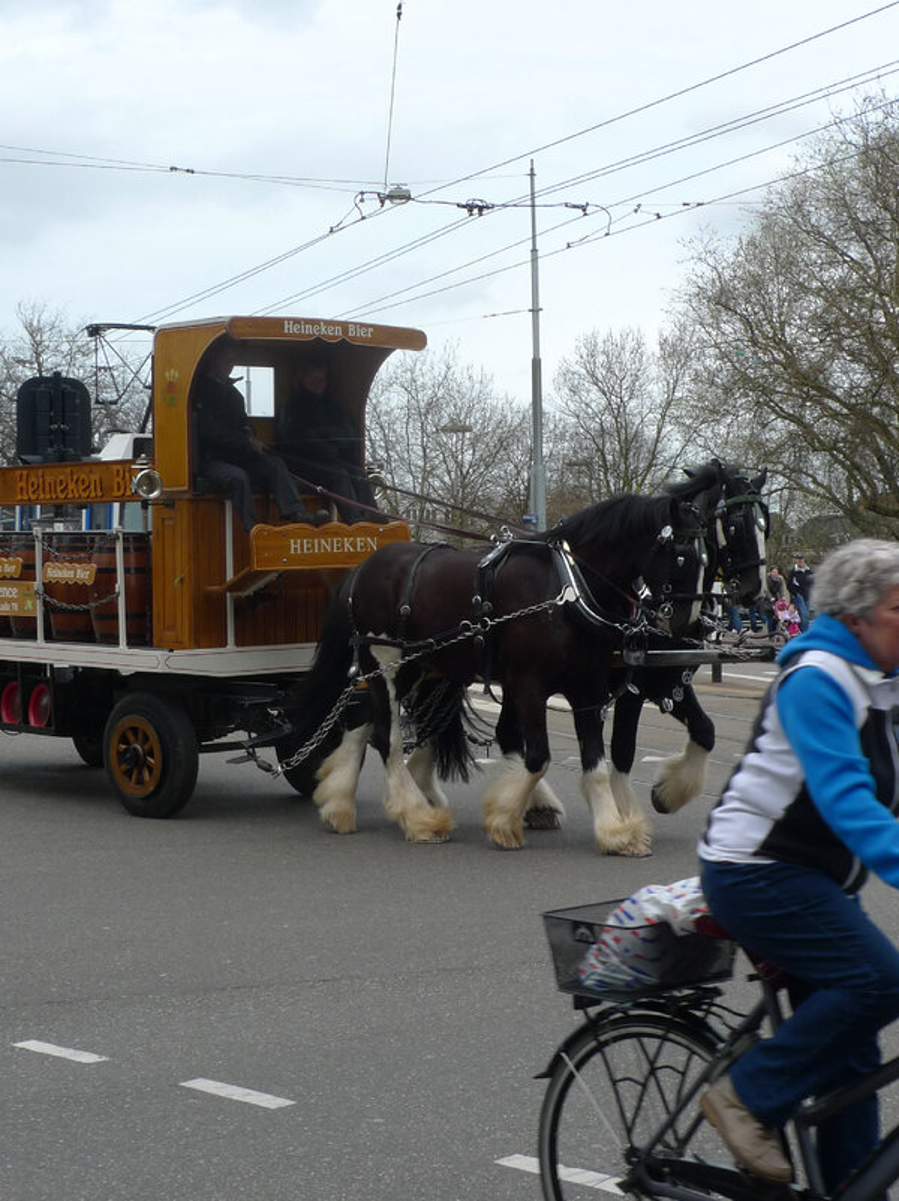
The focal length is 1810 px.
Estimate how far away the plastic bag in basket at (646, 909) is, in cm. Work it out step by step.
Opposite edges: (691, 877), (607, 990)
Actual span ≈ 29.2 cm
Span in the image = √((691 − 607)² + (990 − 877)²) = 141 px
Depth = focal length × actual span ÷ span in the image = 1810 × 29.2 ÷ 141 = 374.8 cm
